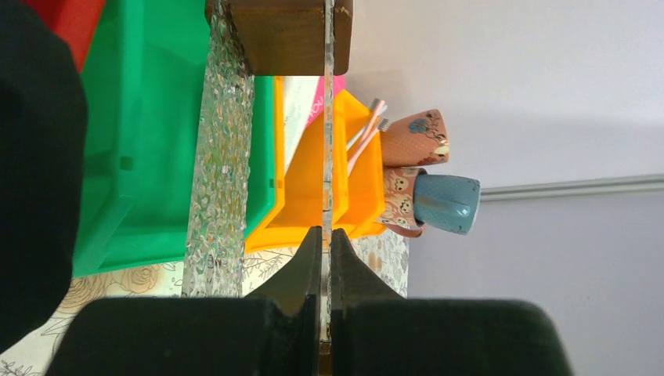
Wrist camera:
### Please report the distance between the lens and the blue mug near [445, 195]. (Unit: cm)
Roughly 45cm.

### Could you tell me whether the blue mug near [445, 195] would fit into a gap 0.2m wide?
Yes.

